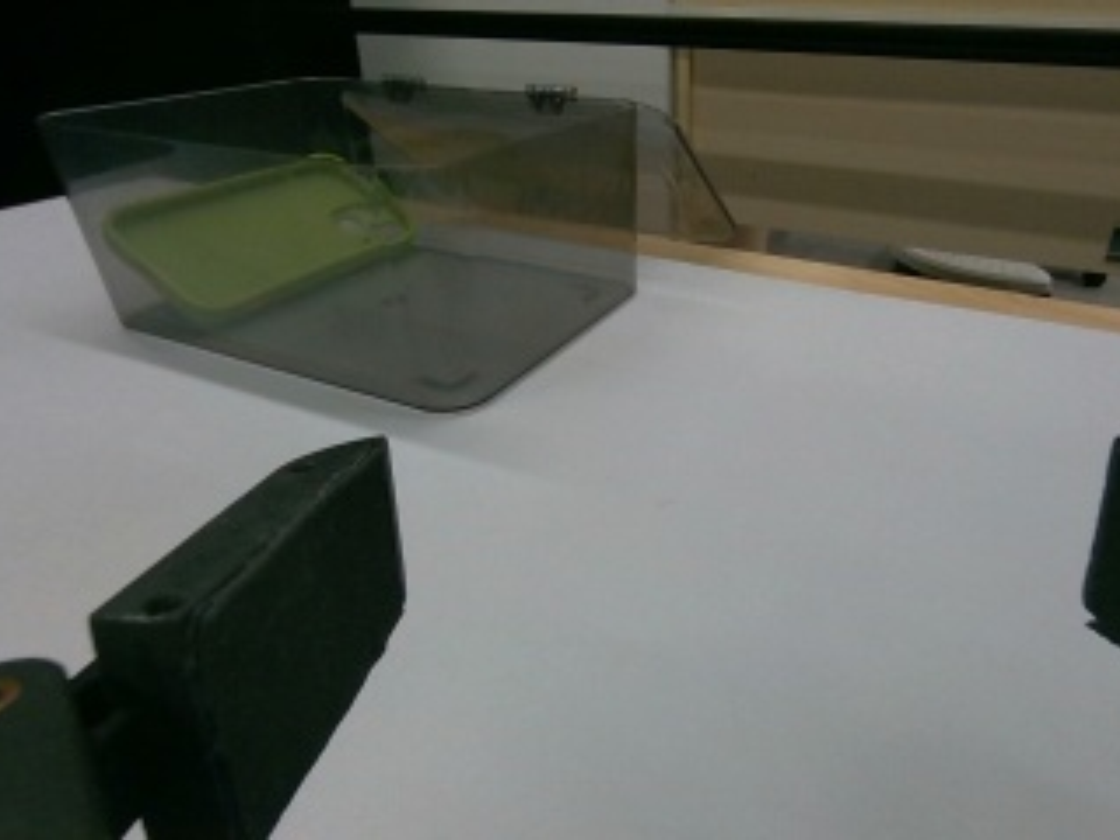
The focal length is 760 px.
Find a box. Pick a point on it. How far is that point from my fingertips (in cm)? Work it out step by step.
Where the fingertips would meet: at (733, 477), depth ≈ 11.2 cm
Box: at (351, 232), depth ≈ 27.4 cm
Ahead = object depth - fingertip depth = 27.4 - 11.2 = 16.2 cm
Right of the fingertips ≈ -12.5 cm
Down from the fingertips ≈ -7.7 cm
Total distance = √(ahead² + right² + down²) = √(16.2² + (-12.5)² + (-7.7)²) = 21.9 cm
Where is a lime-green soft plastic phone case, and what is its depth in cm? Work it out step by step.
Position in the image: (239, 239)
Edge pixels: (244, 177), (277, 299)
Size in the image = √((277 - 244)² + (299 - 177)²) = 126 px
Real size ≈ 4.8 cm
Distance = focal length × real size / size in the image = 760 × 4.8 / 126 = 29.0 cm
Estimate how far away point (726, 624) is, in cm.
21.0
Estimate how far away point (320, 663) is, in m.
0.075
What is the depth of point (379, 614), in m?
0.088
